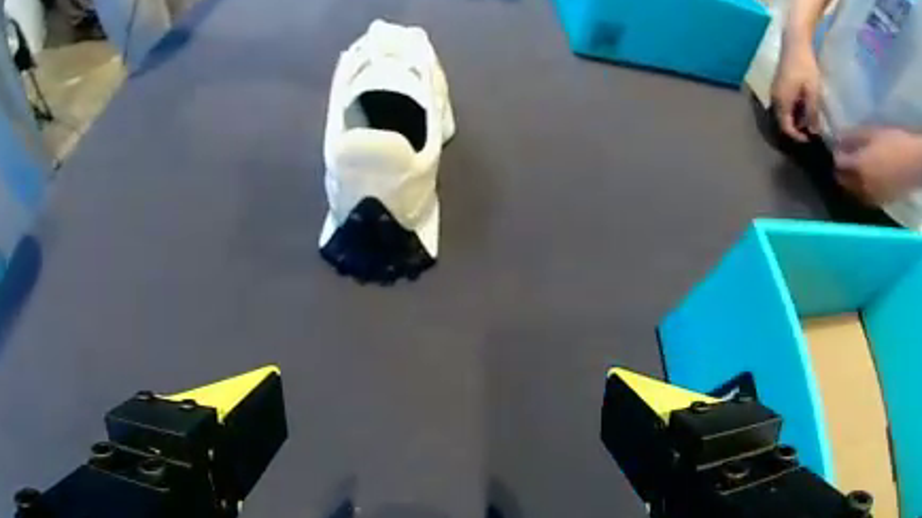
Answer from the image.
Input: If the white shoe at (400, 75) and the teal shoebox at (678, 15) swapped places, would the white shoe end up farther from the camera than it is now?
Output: yes
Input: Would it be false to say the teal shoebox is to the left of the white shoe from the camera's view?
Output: yes
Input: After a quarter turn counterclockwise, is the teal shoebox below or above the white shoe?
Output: above
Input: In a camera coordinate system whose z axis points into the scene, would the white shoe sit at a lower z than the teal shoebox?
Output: yes
